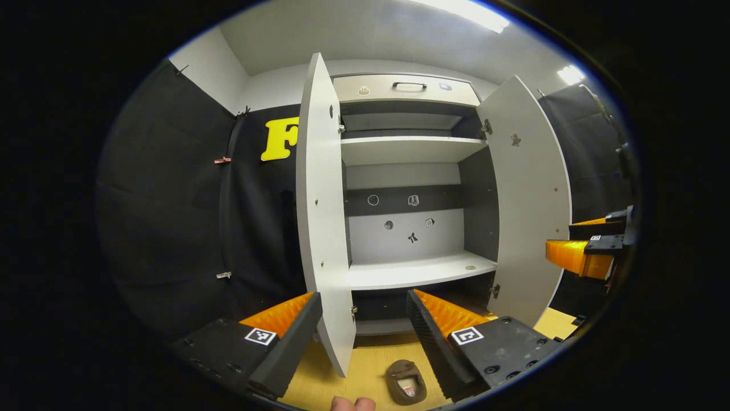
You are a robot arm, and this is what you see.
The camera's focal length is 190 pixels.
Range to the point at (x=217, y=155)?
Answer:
Roughly 75.3 centimetres from the viewpoint.
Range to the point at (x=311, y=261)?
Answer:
Roughly 21.4 centimetres from the viewpoint.
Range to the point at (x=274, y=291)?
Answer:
Roughly 85.8 centimetres from the viewpoint.
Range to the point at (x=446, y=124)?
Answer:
Roughly 68.8 centimetres from the viewpoint.
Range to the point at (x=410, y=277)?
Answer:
Roughly 48.7 centimetres from the viewpoint.
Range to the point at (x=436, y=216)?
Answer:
Roughly 74.4 centimetres from the viewpoint.
